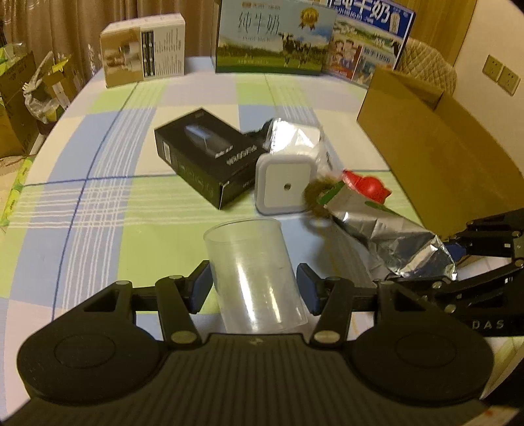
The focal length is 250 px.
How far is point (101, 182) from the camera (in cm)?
27.6
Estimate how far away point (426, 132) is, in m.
0.259
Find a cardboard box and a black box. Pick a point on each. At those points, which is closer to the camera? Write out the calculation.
Cardboard box: at (139, 49), depth: about 38.0 cm
Black box: at (210, 154), depth: about 26.2 cm
Comparison: 26.2 < 38.0
Answer: black box
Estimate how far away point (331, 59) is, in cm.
55.5
